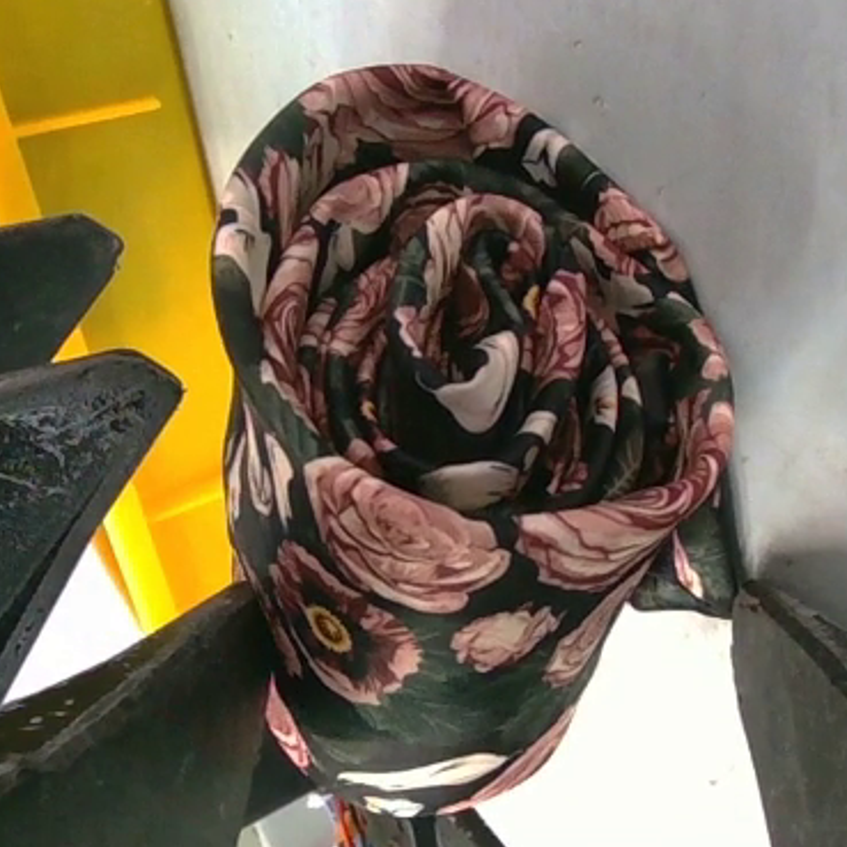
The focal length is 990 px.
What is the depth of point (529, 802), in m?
0.268
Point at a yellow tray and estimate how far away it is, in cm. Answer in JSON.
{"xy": [47, 14], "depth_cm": 25.0}
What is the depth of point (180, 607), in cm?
34.3
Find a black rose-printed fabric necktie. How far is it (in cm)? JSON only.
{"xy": [478, 437], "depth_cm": 11.8}
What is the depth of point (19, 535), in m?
0.157
